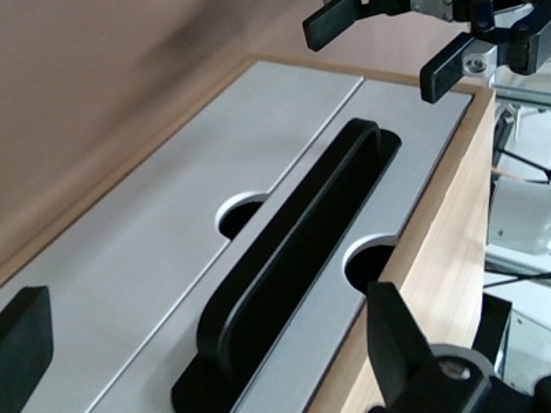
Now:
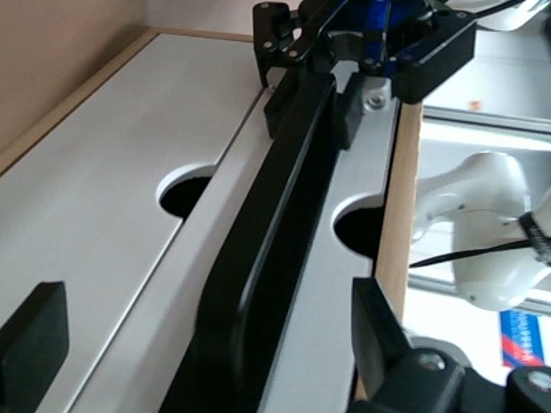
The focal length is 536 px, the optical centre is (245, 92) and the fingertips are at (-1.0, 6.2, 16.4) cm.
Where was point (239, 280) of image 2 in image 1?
[234, 296]
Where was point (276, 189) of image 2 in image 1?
[293, 216]
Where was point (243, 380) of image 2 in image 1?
[231, 376]
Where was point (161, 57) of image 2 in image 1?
[256, 84]
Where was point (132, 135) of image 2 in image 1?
[212, 160]
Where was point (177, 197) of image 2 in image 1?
[233, 220]
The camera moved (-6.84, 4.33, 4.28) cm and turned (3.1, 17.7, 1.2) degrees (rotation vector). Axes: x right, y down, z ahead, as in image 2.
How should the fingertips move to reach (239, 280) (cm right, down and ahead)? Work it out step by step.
In image 1: (234, 296)
Lens distortion: small
Corrected for the turn = (234, 296) rotated by (-3.1, -17.7, -1.2) degrees = (64, 345)
Parallax in x = 64 - 239 = -175 px
Pixels from centre = 64 - 245 = -181 px
Depth = (focal length * move right - pixels from centre * move ahead) / parallax = (536 * (-6.84) - (-181) * 4.28) / (-175) = (-3666.24 - (-774.68)) / (-175) = -2891.56 / (-175) = 16.5 cm
Right of the camera = (x - centre x) * depth / focal length = (239 - 245) * 16.5 / 536 = -0.2 cm
Down from the camera = (y - centre y) * depth / focal length = (280 - 92) * 16.5 / 536 = 5.8 cm
Offset = (right, down, depth) - fingertips = (-0.2, 5.8, 16.5) - (-1.0, 6.2, 16.4) = (0.8, -0.4, 0.1) cm
Between the fingers? yes
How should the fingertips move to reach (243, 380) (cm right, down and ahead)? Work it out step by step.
In image 1: (231, 376)
Lens distortion: small
Corrected for the turn = (231, 376) rotated by (-3.1, -17.7, -1.2) degrees = (62, 434)
Parallax in x = 62 - 243 = -181 px
Pixels from centre = 62 - 245 = -183 px
Depth = (focal length * move right - pixels from centre * move ahead) / parallax = (536 * (-6.84) - (-183) * 4.28) / (-181) = (-3666.24 - (-783.24)) / (-181) = -2883 / (-181) = 15.9 cm
Right of the camera = (x - centre x) * depth / focal length = (243 - 245) * 15.9 / 536 = -0.1 cm
Down from the camera = (y - centre y) * depth / focal length = (380 - 92) * 15.9 / 536 = 8.5 cm
Offset = (right, down, depth) - fingertips = (-0.1, 8.5, 15.9) - (-1.0, 6.2, 16.4) = (0.9, 2.3, -0.5) cm
Between the fingers? no
